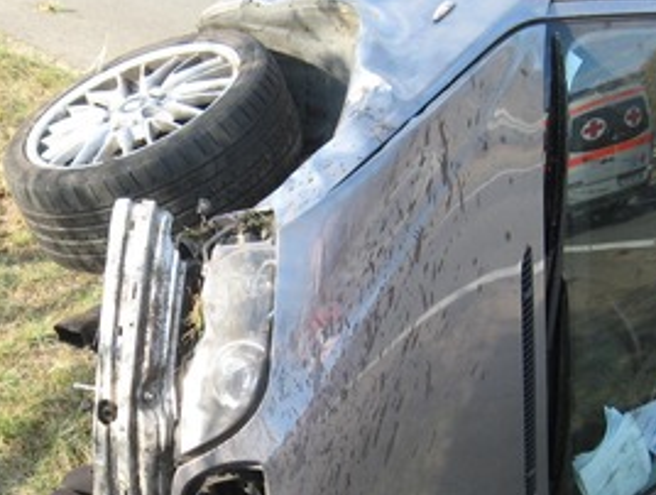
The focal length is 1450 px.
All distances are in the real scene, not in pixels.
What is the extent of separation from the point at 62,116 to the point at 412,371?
194cm

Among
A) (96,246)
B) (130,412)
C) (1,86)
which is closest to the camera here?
(130,412)

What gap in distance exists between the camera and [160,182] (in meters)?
3.94

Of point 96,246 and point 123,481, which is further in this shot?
point 96,246

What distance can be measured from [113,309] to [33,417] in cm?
190

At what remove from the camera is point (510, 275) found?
11.1 ft

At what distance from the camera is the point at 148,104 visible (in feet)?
14.5

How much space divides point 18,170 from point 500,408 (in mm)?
1781

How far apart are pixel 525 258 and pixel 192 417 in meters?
0.93

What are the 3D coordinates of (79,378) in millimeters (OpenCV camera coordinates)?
(-864, 455, 4995)

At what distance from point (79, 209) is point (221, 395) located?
138 cm

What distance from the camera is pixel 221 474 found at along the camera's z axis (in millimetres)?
2931

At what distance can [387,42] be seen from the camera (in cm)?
351

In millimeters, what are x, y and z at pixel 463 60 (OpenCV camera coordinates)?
(309, -428, 3405)

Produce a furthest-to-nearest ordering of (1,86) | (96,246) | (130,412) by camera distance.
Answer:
(1,86) → (96,246) → (130,412)

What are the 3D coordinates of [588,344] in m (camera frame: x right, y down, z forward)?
(0.65, 0.25, 3.72)

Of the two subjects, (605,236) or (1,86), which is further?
(1,86)

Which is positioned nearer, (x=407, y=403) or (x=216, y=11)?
(x=407, y=403)

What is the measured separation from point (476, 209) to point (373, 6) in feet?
2.31

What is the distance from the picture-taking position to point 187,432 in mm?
2946

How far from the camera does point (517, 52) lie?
138 inches

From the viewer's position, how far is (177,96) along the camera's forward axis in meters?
4.35

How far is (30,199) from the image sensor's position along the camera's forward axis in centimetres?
430
